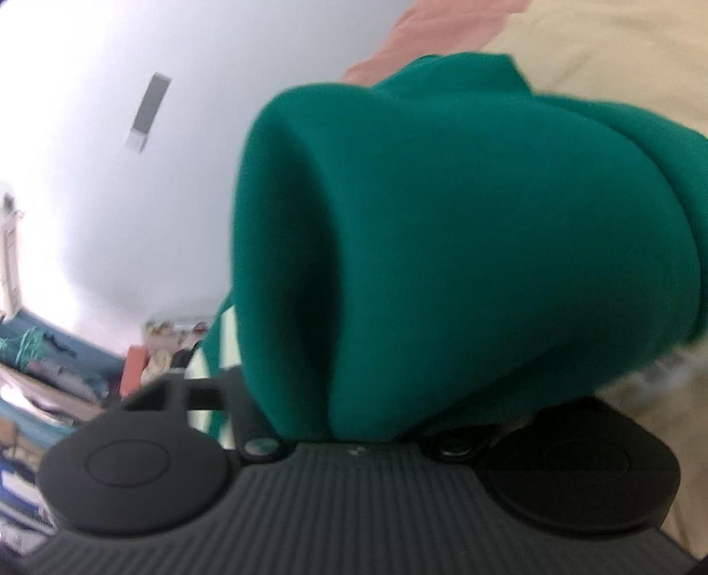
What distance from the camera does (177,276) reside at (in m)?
1.565

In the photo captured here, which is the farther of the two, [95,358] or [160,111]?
[95,358]

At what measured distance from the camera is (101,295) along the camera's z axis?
149.1 cm

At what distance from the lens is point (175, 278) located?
1566 mm

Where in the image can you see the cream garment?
(620, 53)

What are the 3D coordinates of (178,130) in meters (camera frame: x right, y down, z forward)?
(-0.789, -0.638, 1.159)

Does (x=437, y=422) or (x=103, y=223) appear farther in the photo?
(x=103, y=223)

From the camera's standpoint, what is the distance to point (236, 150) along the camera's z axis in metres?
1.286

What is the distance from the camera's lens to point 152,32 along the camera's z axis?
34.01 inches

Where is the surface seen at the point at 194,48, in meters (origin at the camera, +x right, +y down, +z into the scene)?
(-0.684, -0.939, 0.971)

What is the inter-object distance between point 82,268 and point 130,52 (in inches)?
46.54

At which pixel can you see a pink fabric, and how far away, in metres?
(424, 26), 0.237 metres

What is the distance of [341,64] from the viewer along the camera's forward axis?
1165mm

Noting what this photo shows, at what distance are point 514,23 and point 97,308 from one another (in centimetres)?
222.7

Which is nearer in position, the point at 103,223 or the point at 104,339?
the point at 103,223

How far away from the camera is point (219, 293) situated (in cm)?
168.8

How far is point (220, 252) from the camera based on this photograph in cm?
155.0

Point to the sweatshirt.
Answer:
(465, 239)

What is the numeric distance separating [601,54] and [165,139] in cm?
152.6

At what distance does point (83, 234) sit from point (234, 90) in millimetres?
1096
